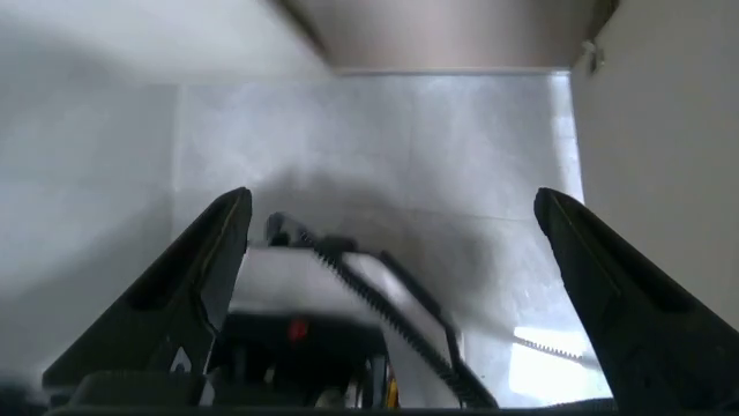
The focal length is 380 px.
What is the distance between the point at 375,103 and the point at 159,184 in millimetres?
511

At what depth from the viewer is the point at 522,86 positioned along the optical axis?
676mm

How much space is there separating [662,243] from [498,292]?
0.40 meters

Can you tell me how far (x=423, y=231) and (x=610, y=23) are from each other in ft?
1.43

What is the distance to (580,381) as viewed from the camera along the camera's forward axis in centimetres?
64.9

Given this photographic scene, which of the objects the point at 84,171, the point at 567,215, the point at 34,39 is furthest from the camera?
the point at 84,171

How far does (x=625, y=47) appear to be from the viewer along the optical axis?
0.35m

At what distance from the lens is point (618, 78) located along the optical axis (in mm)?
368

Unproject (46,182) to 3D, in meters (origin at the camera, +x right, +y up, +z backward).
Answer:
(-0.532, 0.041, -0.618)

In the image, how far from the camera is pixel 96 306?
2.369 ft

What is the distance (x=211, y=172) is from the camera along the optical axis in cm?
84.1

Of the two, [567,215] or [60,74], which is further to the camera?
[60,74]

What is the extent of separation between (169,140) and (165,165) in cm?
5.8

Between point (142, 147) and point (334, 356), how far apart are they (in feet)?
1.95

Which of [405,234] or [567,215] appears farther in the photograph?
[405,234]

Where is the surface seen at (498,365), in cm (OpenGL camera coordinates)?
(23.6, -29.1, -68.8)

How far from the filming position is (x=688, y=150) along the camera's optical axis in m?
0.26

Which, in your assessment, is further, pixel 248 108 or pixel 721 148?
pixel 248 108

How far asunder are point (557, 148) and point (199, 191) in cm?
74.0

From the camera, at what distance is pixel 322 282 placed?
53.2cm

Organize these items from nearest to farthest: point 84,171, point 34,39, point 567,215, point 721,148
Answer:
point 567,215, point 721,148, point 34,39, point 84,171

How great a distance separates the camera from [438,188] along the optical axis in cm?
71.3

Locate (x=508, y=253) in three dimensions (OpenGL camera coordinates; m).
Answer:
(0.251, -0.084, -0.680)
